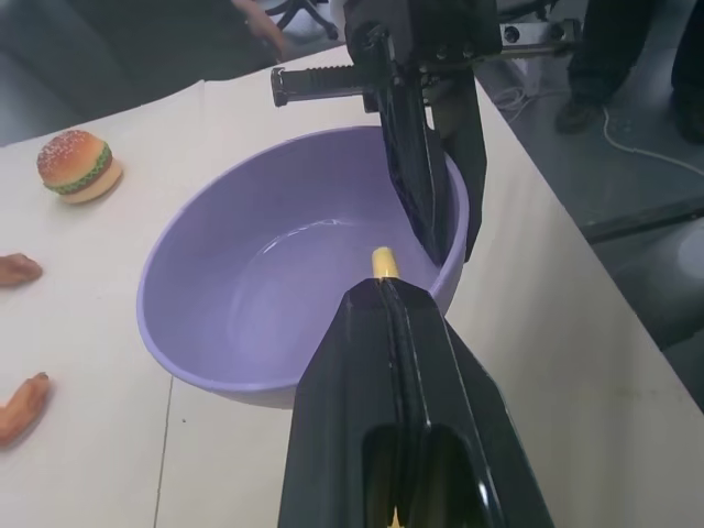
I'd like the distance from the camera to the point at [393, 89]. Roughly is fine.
168 mm
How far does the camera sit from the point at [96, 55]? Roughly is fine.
906 mm
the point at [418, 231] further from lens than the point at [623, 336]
No
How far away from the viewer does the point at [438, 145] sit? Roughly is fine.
168 mm
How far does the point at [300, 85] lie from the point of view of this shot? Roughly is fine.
202 mm
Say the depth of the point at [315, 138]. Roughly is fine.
201 mm
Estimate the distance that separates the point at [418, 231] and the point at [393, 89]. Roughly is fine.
58 mm
